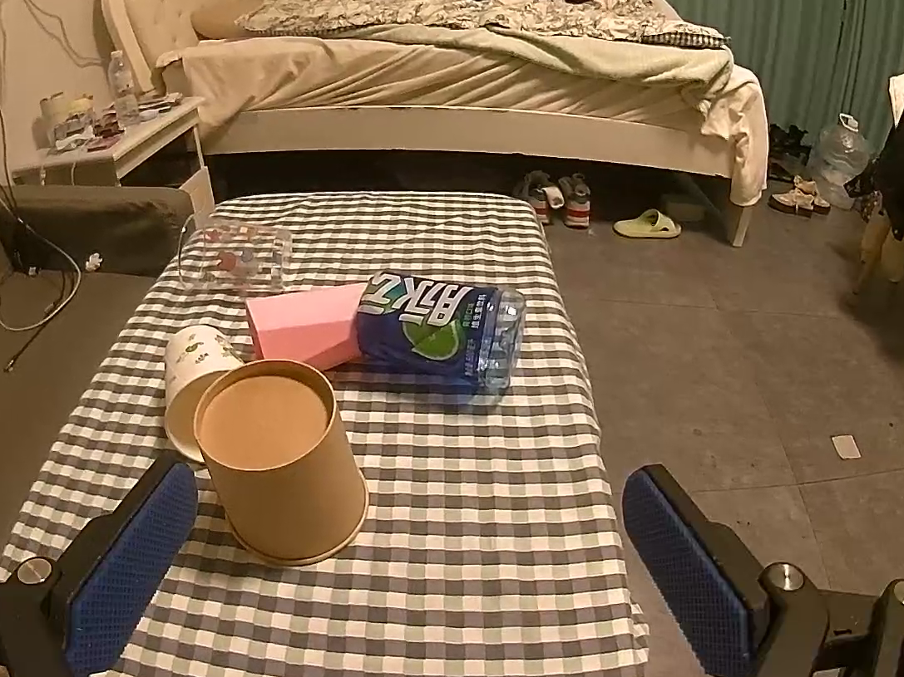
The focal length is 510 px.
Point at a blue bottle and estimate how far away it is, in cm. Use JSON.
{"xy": [447, 333], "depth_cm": 33.4}
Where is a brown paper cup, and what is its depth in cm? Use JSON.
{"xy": [285, 476], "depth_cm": 22.1}
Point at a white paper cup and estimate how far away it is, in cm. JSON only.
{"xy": [197, 355], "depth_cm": 30.6}
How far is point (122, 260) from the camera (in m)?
0.89
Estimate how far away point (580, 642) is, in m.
0.22
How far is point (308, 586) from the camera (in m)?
0.25
